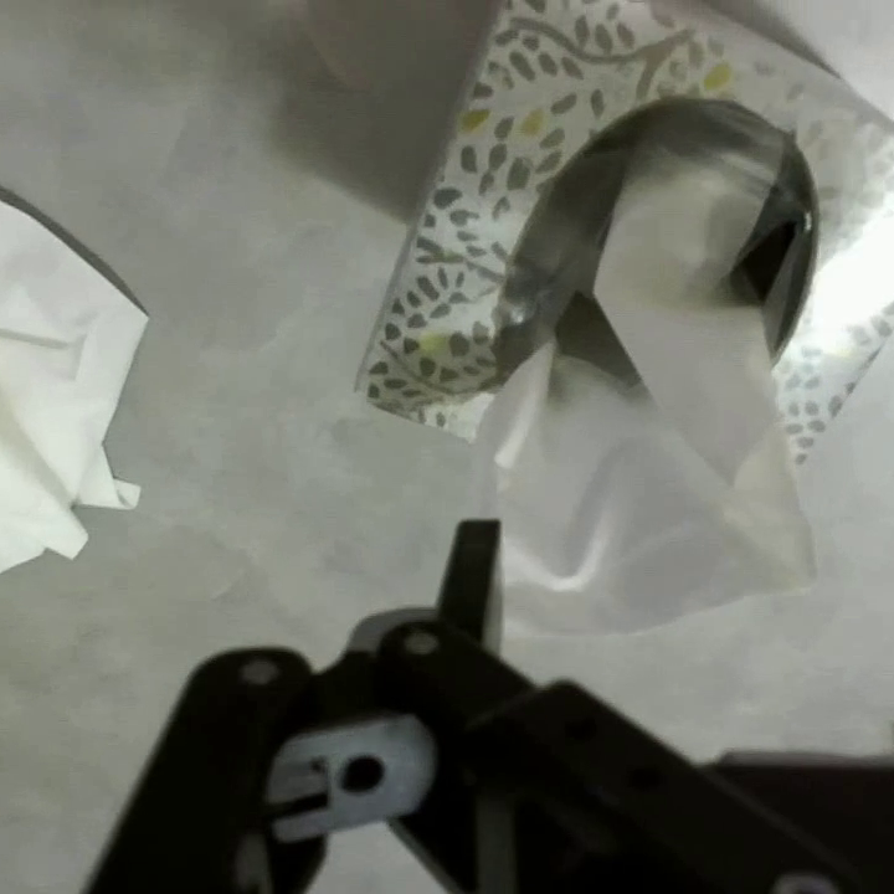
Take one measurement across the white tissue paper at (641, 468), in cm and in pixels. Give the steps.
Actual size ≈ 9.4 cm
Edges: (619, 199), (655, 624)
Size in pixels = sqrt((655 - 619)^2 + (624 - 199)^2) = 427 px
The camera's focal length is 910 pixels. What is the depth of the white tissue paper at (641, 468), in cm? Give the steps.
Depth = focal length * actual size / size in pixels = 910 * 9.4 / 427 = 20.0 cm
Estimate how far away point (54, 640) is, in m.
0.462
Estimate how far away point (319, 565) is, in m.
0.429
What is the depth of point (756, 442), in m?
0.179
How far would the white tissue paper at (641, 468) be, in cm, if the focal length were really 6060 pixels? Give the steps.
Depth = focal length * actual size / size in pixels = 6060 * 9.4 / 427 = 133.4 cm
